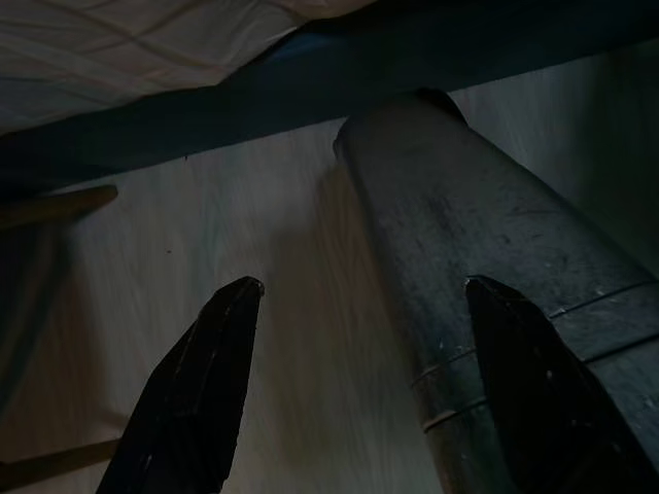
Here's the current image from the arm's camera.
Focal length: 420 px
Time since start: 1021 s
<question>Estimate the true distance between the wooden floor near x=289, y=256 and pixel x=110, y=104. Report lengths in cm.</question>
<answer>25.1 cm</answer>
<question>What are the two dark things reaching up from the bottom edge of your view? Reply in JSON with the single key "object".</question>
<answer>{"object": "gripper fingers"}</answer>
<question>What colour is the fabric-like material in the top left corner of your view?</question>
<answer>It looks pale, a whitish or beige shade in the dim light.</answer>
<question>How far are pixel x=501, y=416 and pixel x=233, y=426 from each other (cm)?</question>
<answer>Close to 5.7 cm.</answer>
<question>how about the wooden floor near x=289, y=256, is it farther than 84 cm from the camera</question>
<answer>No</answer>
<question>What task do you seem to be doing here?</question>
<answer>I seem to be reaching down towards a long, dark, rounded object, perhaps to grasp it.</answer>
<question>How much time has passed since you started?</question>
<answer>1021 seconds have passed since I started.</answer>
